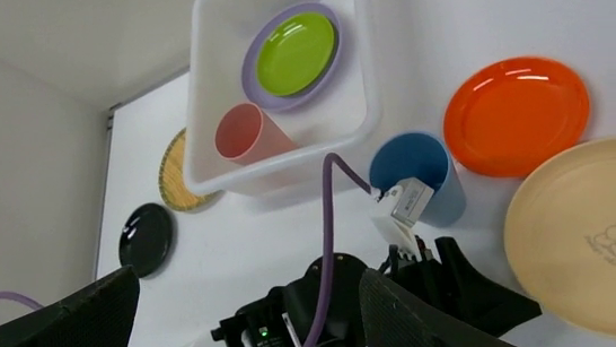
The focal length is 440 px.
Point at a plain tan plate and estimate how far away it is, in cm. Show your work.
Pixel: (562, 211)
Edges: (560, 154), (560, 317)
Span in the image = 317 − 154 = 163 px
Actual span ≈ 17.0 cm
Depth = focal length × actual span / span in the image = 440 × 17.0 / 163 = 45.9 cm
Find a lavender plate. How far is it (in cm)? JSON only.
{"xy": [271, 102], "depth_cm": 75.1}
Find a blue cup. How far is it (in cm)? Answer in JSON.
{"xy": [416, 155], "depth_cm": 49.5}
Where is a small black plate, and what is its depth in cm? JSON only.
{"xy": [146, 240], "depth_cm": 86.5}
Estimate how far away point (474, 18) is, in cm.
58.9
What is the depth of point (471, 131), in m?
0.545
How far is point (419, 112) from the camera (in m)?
0.603
